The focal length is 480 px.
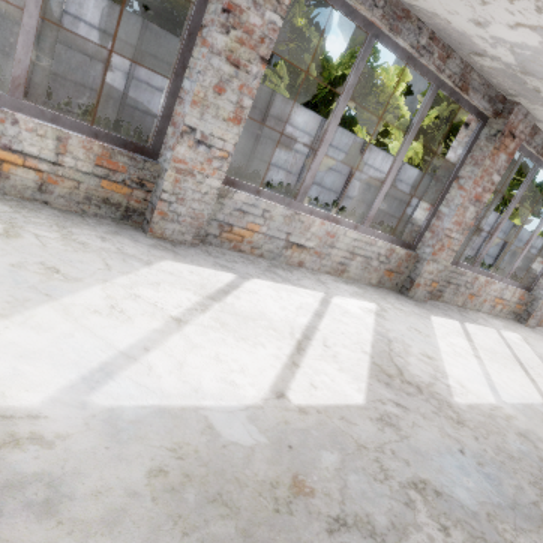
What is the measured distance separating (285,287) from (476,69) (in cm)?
392

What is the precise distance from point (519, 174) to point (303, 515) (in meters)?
43.4

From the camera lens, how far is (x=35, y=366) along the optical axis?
2.48 meters

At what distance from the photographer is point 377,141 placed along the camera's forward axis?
33.0m

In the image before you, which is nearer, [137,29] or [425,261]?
[425,261]

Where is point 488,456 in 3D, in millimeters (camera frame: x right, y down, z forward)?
(1763, 1507, 3617)

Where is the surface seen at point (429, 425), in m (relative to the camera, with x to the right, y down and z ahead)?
(1.30, 1.27, 3.72)

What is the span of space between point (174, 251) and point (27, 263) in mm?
1733

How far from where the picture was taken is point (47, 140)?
14.9 ft

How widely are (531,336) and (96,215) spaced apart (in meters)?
8.77

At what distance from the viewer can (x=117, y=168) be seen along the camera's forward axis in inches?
194

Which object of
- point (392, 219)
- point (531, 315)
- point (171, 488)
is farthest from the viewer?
point (392, 219)

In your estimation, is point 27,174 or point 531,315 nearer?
point 27,174

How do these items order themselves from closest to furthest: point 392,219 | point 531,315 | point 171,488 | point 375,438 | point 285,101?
point 171,488 < point 375,438 < point 531,315 < point 285,101 < point 392,219

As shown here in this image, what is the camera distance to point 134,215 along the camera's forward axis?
522 centimetres

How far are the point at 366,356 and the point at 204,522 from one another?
9.61 feet

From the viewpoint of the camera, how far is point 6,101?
4.39m

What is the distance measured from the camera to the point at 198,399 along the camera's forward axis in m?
2.78

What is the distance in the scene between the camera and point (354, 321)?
5.45 meters

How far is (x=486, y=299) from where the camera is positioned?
9537 mm

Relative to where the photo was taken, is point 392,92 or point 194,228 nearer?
point 194,228

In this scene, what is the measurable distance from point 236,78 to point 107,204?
1.75 m

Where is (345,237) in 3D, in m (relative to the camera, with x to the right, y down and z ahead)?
(1.06, -0.43, 6.84)
